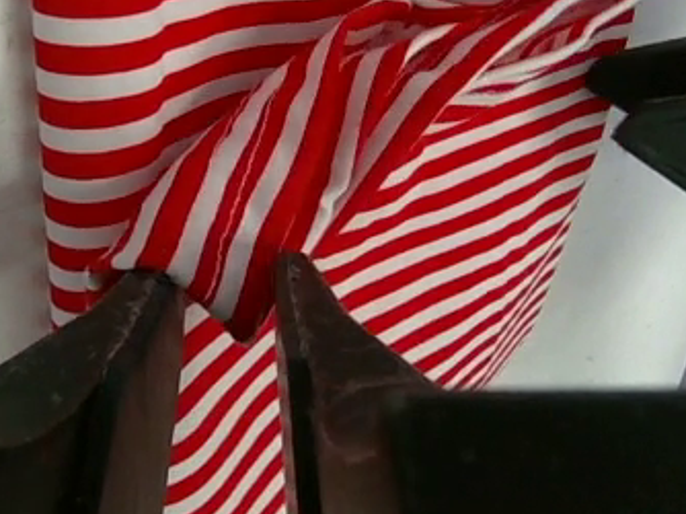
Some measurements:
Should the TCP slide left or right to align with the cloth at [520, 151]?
Right.

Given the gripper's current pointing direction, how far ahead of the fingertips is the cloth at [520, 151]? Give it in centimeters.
Around 8.4 cm forward.

